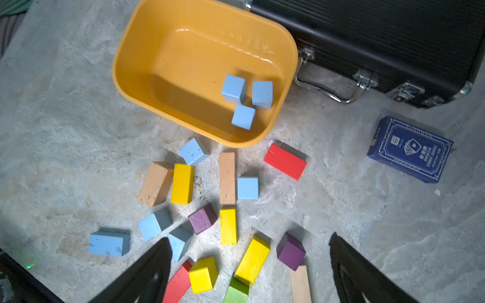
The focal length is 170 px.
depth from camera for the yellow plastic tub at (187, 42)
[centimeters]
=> Looks like 29.8cm.
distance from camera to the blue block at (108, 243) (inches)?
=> I'd say 10.9in.
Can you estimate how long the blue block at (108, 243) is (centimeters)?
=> Maybe 6.5cm.
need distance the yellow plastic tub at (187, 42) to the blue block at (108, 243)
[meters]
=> My estimate is 0.340m.
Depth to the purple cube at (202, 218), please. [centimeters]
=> It's roughly 25.0cm from the lens.
